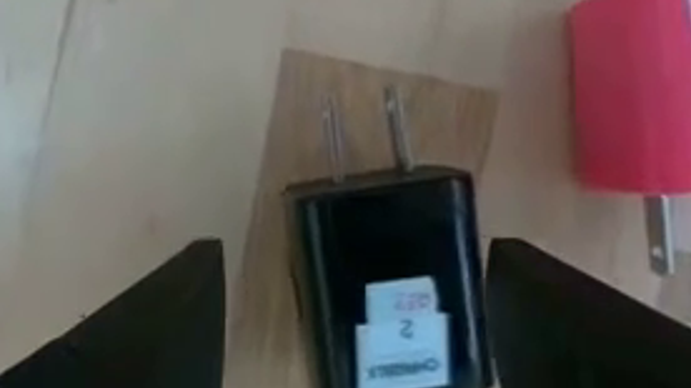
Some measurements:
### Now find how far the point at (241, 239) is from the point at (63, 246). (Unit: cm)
3.5 centimetres

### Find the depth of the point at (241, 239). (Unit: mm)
165 millimetres

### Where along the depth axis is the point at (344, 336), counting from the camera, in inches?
5.4 inches

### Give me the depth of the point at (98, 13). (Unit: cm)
15.7 centimetres

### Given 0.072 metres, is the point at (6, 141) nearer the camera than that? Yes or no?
no

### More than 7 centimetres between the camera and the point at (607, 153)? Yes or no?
yes

